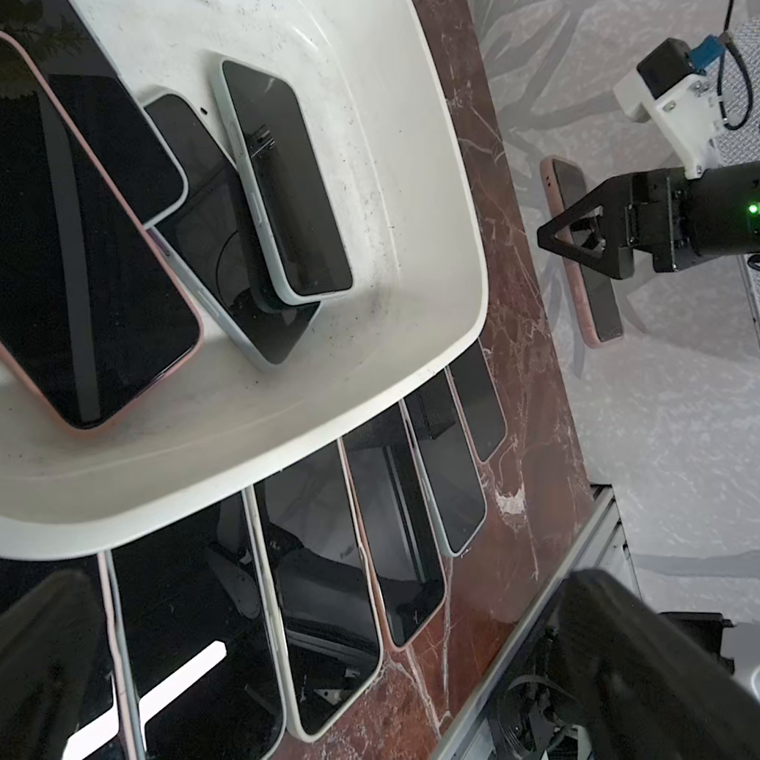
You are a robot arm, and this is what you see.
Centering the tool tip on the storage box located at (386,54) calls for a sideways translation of 46 mm right.
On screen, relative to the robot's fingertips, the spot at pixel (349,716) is lower.
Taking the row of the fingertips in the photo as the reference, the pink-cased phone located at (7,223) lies above it.
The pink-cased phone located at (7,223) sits 180 mm from the gripper's fingertips.
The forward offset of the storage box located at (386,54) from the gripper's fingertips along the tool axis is 354 mm.
